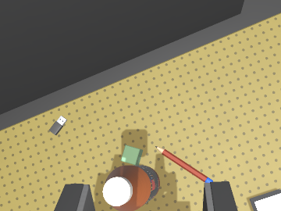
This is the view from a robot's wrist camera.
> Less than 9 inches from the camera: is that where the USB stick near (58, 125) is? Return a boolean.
false
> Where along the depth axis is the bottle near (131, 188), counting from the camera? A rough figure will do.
14 inches or so.
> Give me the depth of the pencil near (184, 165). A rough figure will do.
It's 20 inches away.
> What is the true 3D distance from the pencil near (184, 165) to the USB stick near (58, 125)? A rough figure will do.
It comes to 8 inches.
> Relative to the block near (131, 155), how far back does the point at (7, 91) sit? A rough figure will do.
About 30 inches.
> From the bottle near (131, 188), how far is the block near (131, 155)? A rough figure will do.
Somewhere around 5 inches.
